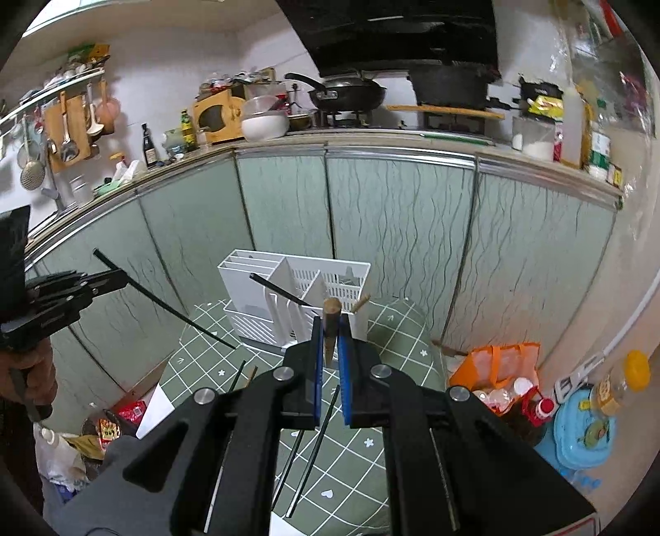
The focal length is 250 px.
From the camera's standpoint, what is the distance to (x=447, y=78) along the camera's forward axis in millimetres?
586

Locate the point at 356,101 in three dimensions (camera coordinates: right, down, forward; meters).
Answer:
(0.110, -0.614, 0.817)

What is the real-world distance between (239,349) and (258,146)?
739 mm

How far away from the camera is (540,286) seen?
1.745 ft

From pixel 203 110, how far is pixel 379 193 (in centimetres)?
116.9

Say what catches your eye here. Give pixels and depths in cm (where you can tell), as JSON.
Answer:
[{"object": "blue container", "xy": [582, 427]}, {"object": "orange bag", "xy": [499, 367], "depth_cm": 55.5}, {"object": "wooden chopstick", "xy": [331, 330], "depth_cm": 11.8}, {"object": "white utensil holder", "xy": [248, 289], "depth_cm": 40.2}]

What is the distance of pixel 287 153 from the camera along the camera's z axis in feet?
2.678

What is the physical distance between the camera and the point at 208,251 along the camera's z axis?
0.990m

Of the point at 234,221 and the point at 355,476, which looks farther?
the point at 234,221

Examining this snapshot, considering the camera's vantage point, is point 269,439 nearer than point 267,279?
Yes

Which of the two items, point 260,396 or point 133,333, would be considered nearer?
point 260,396

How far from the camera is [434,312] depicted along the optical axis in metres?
0.810

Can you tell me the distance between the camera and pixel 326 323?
0.117 metres

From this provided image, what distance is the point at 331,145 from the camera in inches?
28.26

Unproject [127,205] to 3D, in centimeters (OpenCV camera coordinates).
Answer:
(-66.2, -19.1, 63.2)

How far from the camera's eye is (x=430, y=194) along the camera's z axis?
629 millimetres

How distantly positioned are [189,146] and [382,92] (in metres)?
1.076

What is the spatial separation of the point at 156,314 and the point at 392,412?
3.384 feet
